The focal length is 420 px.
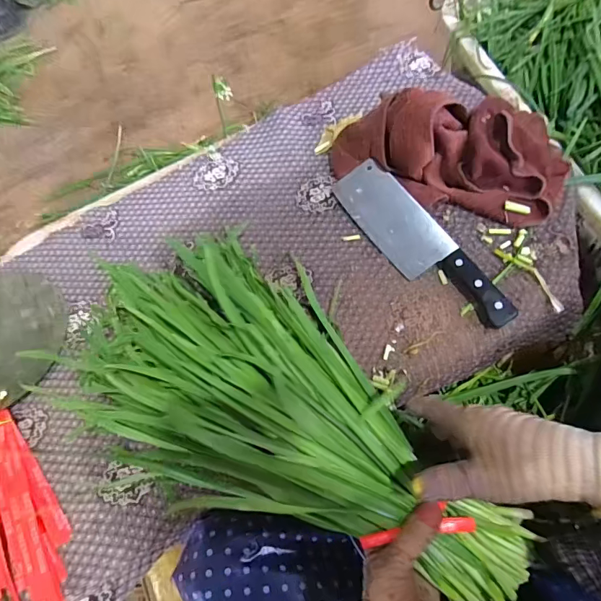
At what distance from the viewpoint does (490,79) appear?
598mm

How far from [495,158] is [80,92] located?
1351 millimetres

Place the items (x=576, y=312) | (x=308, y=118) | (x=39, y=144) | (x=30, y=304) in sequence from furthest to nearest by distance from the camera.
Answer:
(x=39, y=144)
(x=308, y=118)
(x=30, y=304)
(x=576, y=312)

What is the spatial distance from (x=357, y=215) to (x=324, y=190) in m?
0.065

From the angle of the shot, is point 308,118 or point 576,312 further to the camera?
point 308,118

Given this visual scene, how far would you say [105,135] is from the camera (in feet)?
4.152

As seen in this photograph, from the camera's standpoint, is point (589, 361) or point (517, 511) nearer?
point (517, 511)

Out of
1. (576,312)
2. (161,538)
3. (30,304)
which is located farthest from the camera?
(30,304)

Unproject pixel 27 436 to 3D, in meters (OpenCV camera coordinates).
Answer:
(-0.299, 0.152, 0.479)

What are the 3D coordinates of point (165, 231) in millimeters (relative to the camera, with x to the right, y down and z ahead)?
(-175, -89, 577)

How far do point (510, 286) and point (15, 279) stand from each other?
61.1cm

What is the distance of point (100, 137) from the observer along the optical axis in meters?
1.269

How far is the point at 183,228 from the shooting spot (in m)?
0.574

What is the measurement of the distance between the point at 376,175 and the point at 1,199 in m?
1.176

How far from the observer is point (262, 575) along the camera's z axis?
1.117ft

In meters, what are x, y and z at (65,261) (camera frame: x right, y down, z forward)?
(-0.310, -0.050, 0.590)

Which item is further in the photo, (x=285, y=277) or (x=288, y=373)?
(x=285, y=277)

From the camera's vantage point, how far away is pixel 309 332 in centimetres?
42.6

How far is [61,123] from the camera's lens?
1.344m

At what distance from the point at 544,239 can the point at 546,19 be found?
41.2 centimetres

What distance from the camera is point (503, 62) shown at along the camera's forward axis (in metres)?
0.642

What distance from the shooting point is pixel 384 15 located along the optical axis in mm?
1195

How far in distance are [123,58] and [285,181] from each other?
1145 mm
